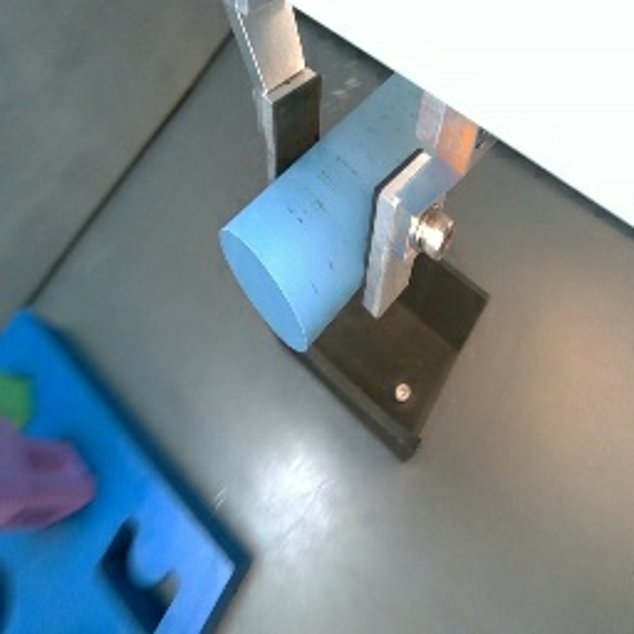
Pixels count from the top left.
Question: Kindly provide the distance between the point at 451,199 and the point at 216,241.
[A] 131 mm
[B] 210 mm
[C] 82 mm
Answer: [B] 210 mm

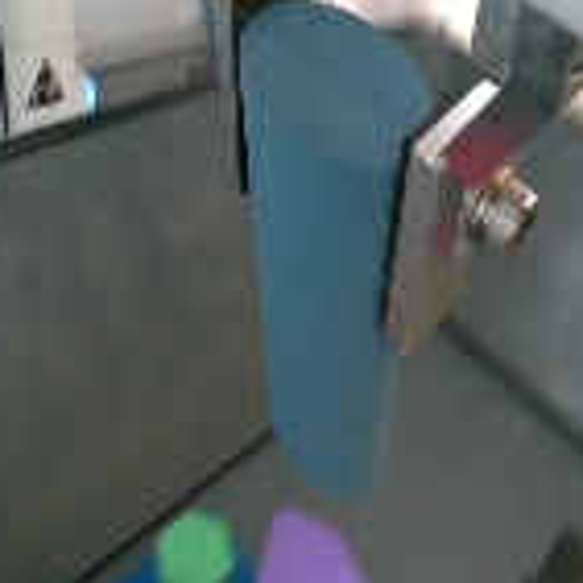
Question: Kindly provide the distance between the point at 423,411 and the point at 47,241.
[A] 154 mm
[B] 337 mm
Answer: [B] 337 mm

